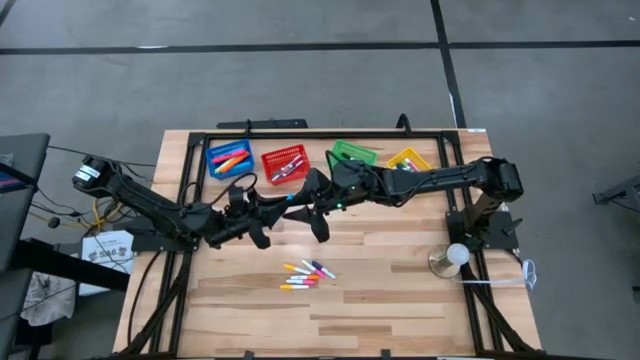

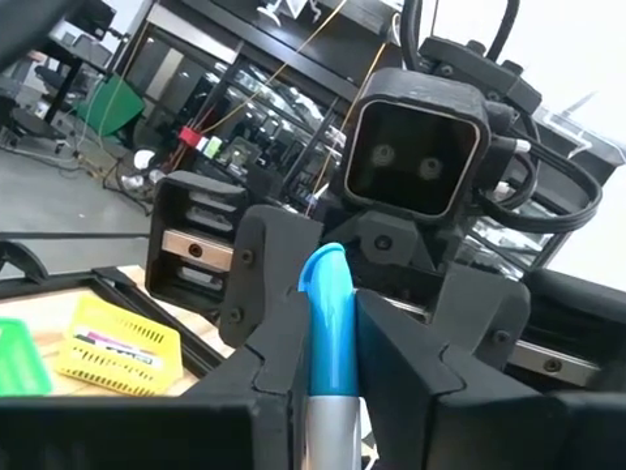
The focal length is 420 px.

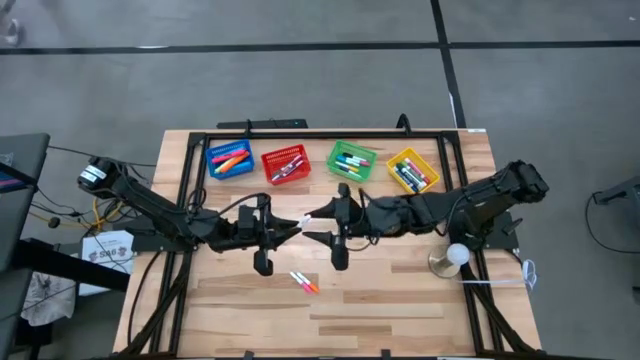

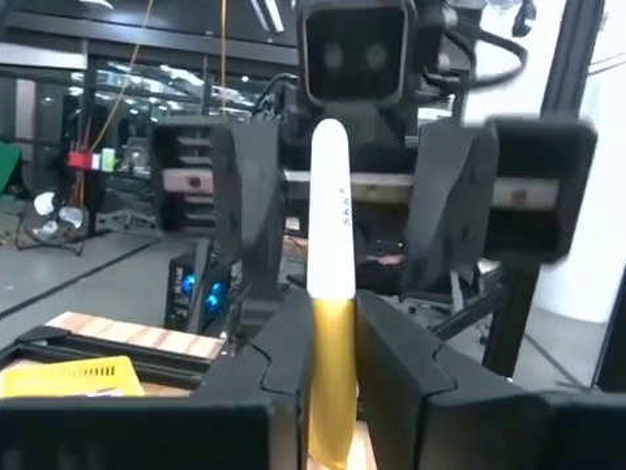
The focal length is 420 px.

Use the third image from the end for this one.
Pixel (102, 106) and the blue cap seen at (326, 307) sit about 18.4 ft from each other.
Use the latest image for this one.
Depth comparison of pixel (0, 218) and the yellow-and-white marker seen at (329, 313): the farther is pixel (0, 218).
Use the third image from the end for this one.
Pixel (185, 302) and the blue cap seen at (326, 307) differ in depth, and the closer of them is the blue cap seen at (326, 307).
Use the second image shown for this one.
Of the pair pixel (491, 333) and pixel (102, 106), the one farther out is pixel (102, 106).
